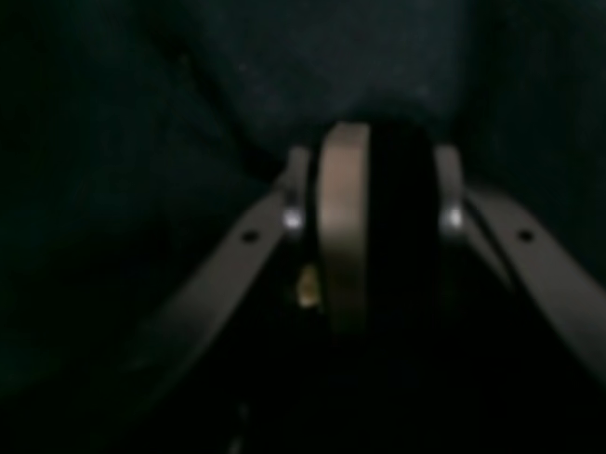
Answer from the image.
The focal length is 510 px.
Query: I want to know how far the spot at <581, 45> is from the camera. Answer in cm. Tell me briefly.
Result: 9.8 cm from the camera.
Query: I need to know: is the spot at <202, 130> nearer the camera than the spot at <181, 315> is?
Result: No
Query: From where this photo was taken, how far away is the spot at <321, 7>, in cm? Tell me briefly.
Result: 11.1 cm, roughly.
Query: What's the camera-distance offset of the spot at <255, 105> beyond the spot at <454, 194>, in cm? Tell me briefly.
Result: by 2.4 cm
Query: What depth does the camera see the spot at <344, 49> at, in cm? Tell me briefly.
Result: The camera is 11.1 cm from the spot at <344, 49>.
